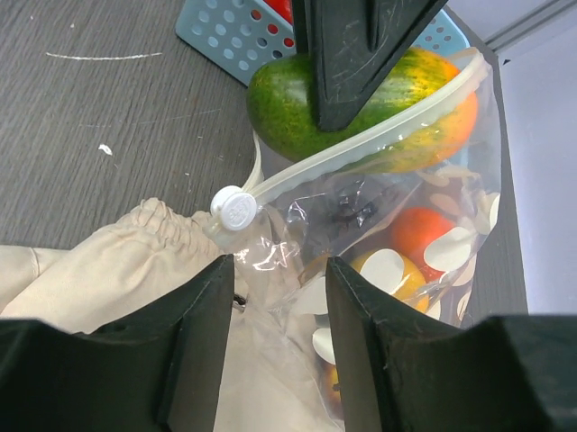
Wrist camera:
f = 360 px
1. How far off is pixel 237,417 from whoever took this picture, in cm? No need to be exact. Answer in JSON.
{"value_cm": 21}
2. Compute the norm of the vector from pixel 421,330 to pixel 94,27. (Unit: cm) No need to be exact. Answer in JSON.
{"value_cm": 30}
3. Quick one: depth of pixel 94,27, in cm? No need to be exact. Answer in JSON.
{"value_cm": 25}
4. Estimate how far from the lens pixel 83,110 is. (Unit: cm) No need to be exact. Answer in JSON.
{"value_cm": 24}
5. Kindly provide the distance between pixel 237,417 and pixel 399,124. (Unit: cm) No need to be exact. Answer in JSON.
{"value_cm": 18}
